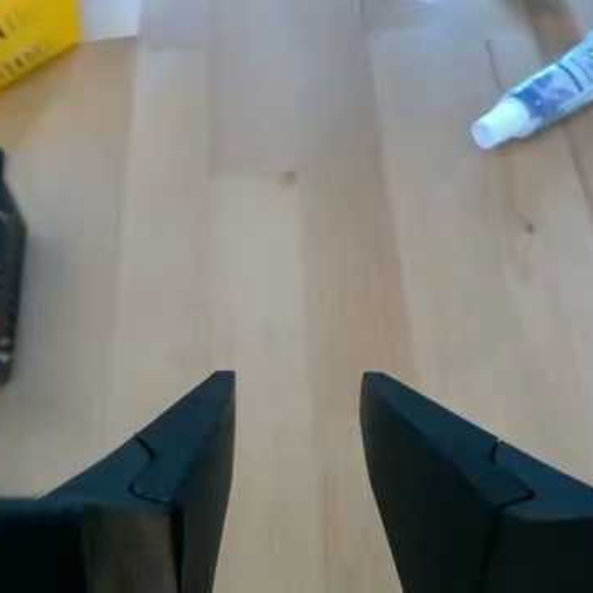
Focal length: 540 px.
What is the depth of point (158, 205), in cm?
28.7
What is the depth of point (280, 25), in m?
0.328
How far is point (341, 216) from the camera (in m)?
0.271
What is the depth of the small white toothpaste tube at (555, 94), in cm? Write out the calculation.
Real size ≈ 2.6 cm
Opposite edges: (544, 69), (566, 115)
Apparent size = sqrt((566 - 544)^2 + (115 - 69)^2) = 51 px
Distance = focal length * real size / apparent size = 540 * 2.6 / 51 = 27.5 cm
